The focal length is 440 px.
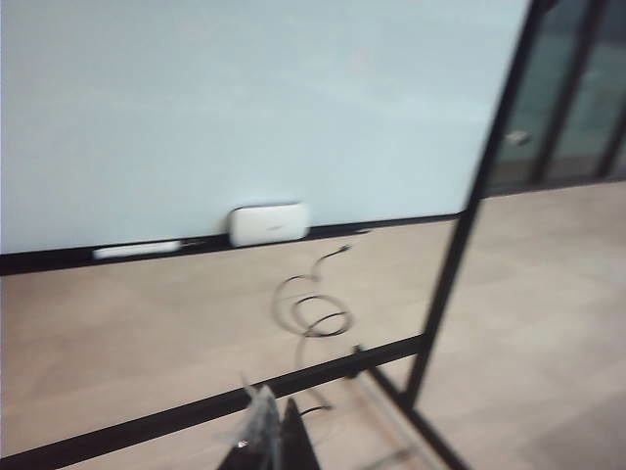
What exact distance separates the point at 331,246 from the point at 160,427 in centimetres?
158.6

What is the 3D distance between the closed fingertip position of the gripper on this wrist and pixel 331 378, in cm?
94.3

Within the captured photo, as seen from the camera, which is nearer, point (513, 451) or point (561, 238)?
point (513, 451)

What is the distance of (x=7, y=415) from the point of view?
1.15 meters

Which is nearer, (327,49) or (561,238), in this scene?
(327,49)

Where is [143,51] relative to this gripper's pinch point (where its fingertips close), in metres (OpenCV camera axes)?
(-0.208, -0.263, 0.450)

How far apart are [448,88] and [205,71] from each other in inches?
17.40

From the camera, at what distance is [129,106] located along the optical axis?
56.3 cm

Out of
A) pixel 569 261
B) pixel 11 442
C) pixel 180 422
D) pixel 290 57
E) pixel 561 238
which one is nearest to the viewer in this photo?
pixel 290 57

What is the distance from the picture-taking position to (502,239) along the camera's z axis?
105.70 inches

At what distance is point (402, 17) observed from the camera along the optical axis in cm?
69.8

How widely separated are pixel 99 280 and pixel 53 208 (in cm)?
133.1

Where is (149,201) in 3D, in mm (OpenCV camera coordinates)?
(-242, -49, 626)

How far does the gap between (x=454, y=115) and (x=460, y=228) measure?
279 mm

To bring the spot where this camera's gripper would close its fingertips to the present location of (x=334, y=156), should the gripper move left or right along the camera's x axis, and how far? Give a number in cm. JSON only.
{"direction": "right", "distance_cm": 3.0}

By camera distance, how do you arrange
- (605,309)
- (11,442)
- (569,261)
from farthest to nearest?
(569,261) > (605,309) > (11,442)

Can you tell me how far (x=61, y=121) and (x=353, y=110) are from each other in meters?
0.42

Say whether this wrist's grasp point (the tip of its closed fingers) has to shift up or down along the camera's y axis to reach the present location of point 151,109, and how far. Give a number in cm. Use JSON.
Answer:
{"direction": "up", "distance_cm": 20.2}

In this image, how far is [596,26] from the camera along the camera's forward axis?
3125 mm

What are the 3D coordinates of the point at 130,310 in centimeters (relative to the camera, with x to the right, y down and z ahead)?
(-69.2, 27.1, 161.6)

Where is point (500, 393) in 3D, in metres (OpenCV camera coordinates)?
(0.591, 0.519, 1.477)

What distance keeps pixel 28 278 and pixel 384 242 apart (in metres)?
1.66

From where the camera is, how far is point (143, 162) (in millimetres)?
600

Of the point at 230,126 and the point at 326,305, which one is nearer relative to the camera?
the point at 230,126

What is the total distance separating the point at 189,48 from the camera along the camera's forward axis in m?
0.57

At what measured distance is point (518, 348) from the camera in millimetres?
1716

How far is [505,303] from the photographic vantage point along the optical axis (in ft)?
6.59
